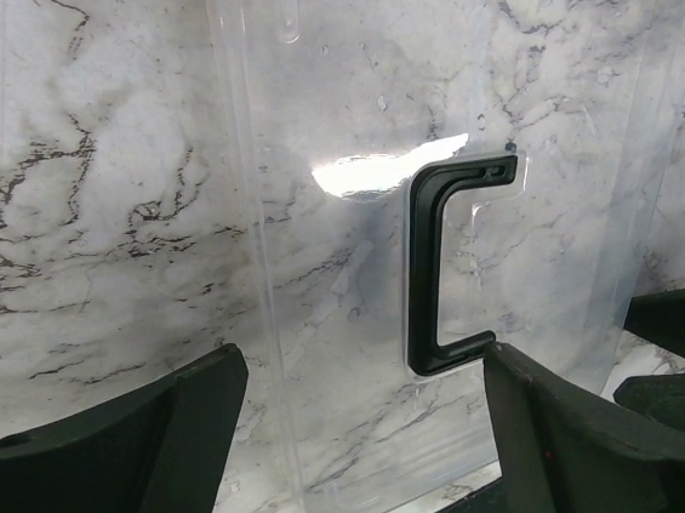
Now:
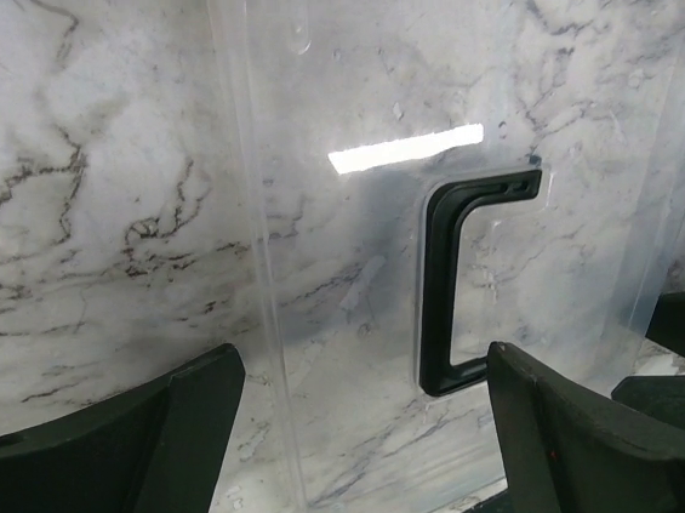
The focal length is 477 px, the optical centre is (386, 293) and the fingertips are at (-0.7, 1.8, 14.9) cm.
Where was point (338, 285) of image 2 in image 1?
[329, 269]
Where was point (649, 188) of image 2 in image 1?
[622, 180]
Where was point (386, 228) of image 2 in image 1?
[373, 215]
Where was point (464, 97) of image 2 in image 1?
[444, 91]
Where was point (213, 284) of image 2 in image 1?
[212, 266]
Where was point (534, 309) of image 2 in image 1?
[517, 297]
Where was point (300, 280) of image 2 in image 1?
[293, 264]
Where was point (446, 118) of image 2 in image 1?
[428, 110]
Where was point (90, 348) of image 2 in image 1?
[94, 327]
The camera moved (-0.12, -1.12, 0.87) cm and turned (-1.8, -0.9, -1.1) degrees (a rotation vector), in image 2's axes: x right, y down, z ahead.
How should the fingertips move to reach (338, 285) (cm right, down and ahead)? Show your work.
Same point in image 1: (329, 269)
Lens distortion: small
Without the rotation = (329, 269) rotated by (1.8, 0.9, 1.1) degrees = (337, 253)
Disparity in y = 253 - 285 = -32 px
Pixels from centre = 253 - 293 = -40 px
Depth = (focal length · move down - pixels from centre · move ahead) / disparity = (477 · (-1.12) - (-40) · 0.87) / (-32) = (-534.24 - (-34.8)) / (-32) = -499.44 / (-32) = 15.6 cm
Right of the camera = (x - centre x) · depth / focal length = (338 - 386) · 15.6 / 477 = -1.6 cm
Down from the camera = (y - centre y) · depth / focal length = (285 - 293) · 15.6 / 477 = -0.3 cm
From the fingertips = (right, down, depth) - fingertips = (-1.6, -0.3, 15.6) - (-0.7, 1.8, 14.9) = (-0.9, -2.1, 0.7) cm
Between the fingers? no
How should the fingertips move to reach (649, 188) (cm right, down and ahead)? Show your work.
Same point in image 1: (622, 180)
Lens distortion: small
Without the rotation = (622, 180) rotated by (1.8, 0.9, 1.1) degrees = (636, 168)
Disparity in y = 168 - 188 = -20 px
Pixels from centre = 168 - 293 = -125 px
Depth = (focal length · move down - pixels from centre · move ahead) / disparity = (477 · (-1.12) - (-125) · 0.87) / (-20) = (-534.24 - (-108.75)) / (-20) = -425.49 / (-20) = 21.3 cm
Right of the camera = (x - centre x) · depth / focal length = (649 - 386) · 21.3 / 477 = 11.7 cm
Down from the camera = (y - centre y) · depth / focal length = (188 - 293) · 21.3 / 477 = -4.7 cm
From the fingertips = (right, down, depth) - fingertips = (11.7, -4.7, 21.3) - (-0.7, 1.8, 14.9) = (12.4, -6.5, 6.4) cm
Between the fingers? no
